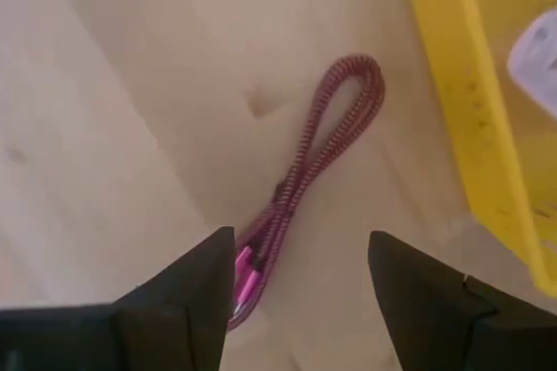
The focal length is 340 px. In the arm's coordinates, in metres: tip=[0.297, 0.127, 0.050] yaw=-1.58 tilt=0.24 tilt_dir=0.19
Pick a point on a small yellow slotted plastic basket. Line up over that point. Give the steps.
Small yellow slotted plastic basket: at (534, 167)
Going straight down, the gripper lands at: (304, 209)
Error right in the image ≈ 0.110 m
Error up in the image ≈ 0.022 m
Image right, in the arm's axes = (cos(yaw), sin(yaw)) = (cos(-1.58), sin(-1.58)) = (-0.009, -1.000)
Image up, in the arm's axes = (-sin(yaw), cos(yaw)) = (1.000, -0.009)
Move = error right × image right + error up × image up = 0.110 × (-0.009, -1.000) + 0.022 × (1.000, -0.009) = (0.021, -0.110) m
Target = tip + move = (0.297, 0.127) + (0.021, -0.110) = (0.318, 0.017) m
Distance to move = √(0.021² + (-0.110)²) = 0.112 m
Lined up before the move (within 0.02 m)? 0.112 ≥ 0.02, so no
